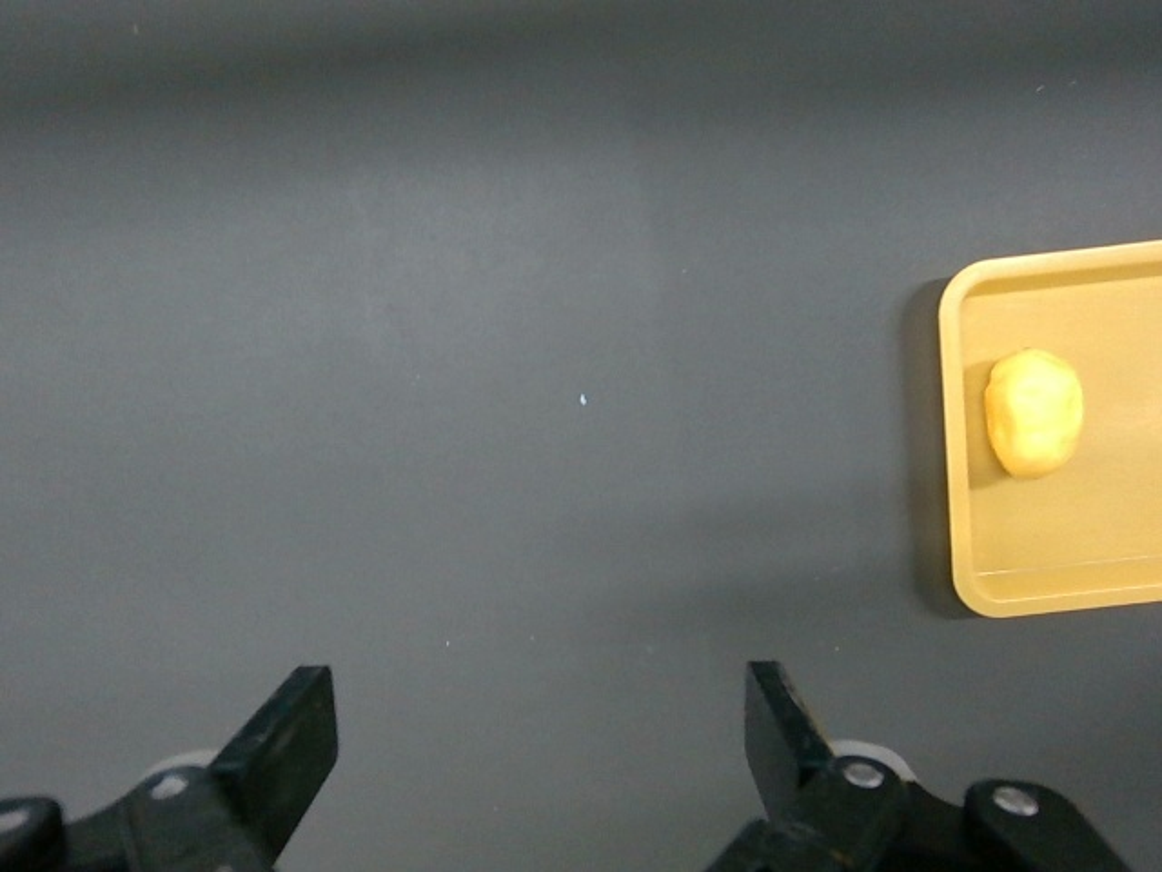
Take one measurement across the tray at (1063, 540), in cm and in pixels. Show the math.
Real size: about 26.2 cm
Opposite edges: (1048, 254), (1067, 608)
Apparent size = sqrt((1067 - 1048)^2 + (608 - 254)^2) = 355 px
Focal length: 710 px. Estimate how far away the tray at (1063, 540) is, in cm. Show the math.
Depth = focal length * real size / apparent size = 710 * 26.2 / 355 = 52.4 cm
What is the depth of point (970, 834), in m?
0.10
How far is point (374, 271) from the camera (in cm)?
52.2
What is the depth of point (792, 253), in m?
0.52
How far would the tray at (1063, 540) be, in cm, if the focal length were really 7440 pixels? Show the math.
Depth = focal length * real size / apparent size = 7440 * 26.2 / 355 = 549.1 cm
